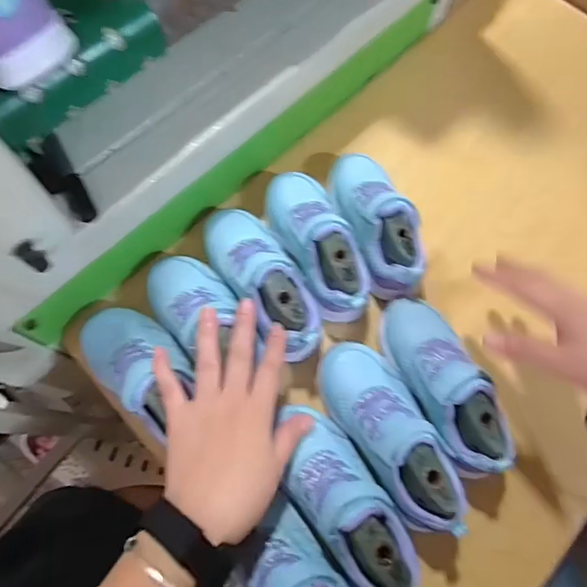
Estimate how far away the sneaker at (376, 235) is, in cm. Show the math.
Opposite edges: (350, 154), (413, 297)
Physical size across the view ≈ 16.6 cm
Apparent size = √((413 - 350)² + (297 - 154)²) = 156 px
Focal length ≈ 490 px
Distance from the camera = focal length · physical size / apparent size = 490 · 16.6 / 156 = 52.1 cm
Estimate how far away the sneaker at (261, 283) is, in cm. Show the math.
Opposite edges: (210, 215), (318, 348)
Physical size across the view ≈ 16.8 cm
Apparent size = √((318 - 210)² + (348 - 215)²) = 171 px
Distance from the camera = focal length · physical size / apparent size = 490 · 16.8 / 171 = 48.1 cm
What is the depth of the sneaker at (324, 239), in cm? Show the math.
Opposite edges: (277, 175), (362, 317)
Physical size across the view ≈ 16.8 cm
Apparent size = √((362 - 277)² + (317 - 175)²) = 165 px
Distance from the camera = focal length · physical size / apparent size = 490 · 16.8 / 165 = 49.9 cm
